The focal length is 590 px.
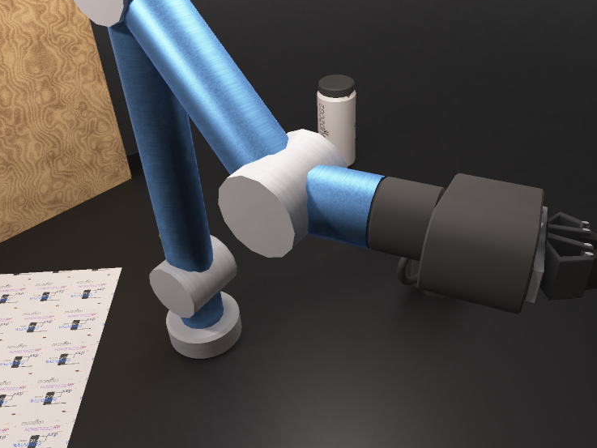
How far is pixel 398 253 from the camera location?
39.6 centimetres

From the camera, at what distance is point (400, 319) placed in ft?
2.414

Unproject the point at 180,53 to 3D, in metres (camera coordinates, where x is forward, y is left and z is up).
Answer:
(0.431, 0.086, 0.123)

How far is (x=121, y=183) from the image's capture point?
3.320 ft

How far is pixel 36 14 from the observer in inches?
31.58

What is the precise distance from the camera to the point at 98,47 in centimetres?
151.5

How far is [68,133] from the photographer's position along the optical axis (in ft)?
2.970

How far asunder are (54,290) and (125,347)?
161mm

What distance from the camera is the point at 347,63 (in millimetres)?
1363

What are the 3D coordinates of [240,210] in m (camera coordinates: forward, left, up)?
(0.417, 0.041, 0.010)

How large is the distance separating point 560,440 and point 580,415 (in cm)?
4.2

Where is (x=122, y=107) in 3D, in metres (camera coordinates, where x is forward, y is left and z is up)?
(1.240, 0.366, 0.243)

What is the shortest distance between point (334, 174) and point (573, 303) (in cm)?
48.7

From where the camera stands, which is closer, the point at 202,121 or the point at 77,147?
the point at 202,121

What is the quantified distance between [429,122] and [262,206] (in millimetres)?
798

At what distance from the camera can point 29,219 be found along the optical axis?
91.8 cm

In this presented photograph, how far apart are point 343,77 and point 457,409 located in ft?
1.807

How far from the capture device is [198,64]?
42.8cm

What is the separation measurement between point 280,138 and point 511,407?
0.409 metres
